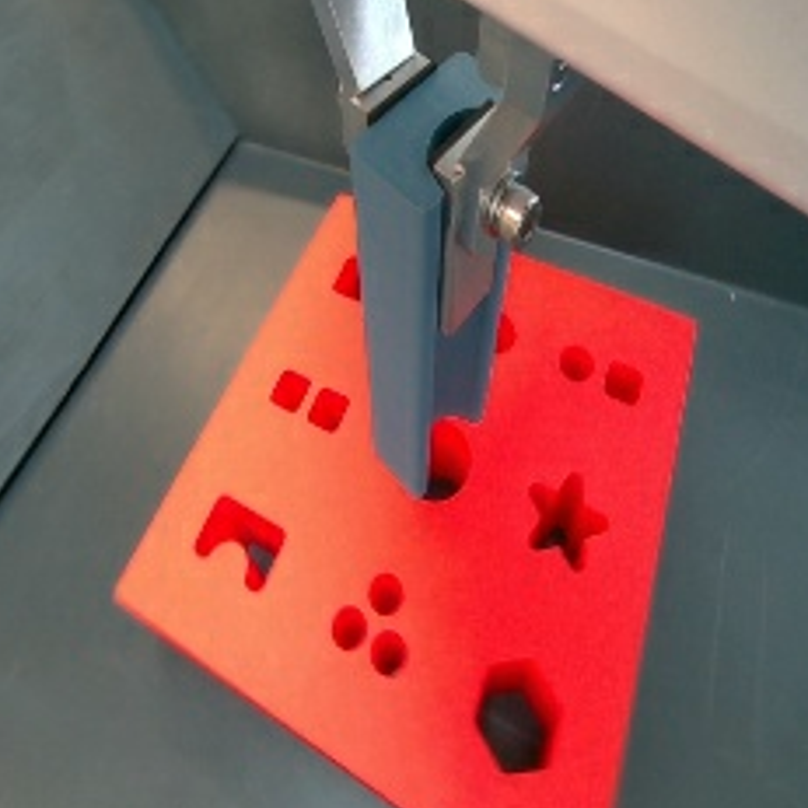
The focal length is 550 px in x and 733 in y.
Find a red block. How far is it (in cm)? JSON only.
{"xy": [470, 652], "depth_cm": 23.5}
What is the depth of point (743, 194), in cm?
33.5
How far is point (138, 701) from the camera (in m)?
0.285
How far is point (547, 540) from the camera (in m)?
0.287
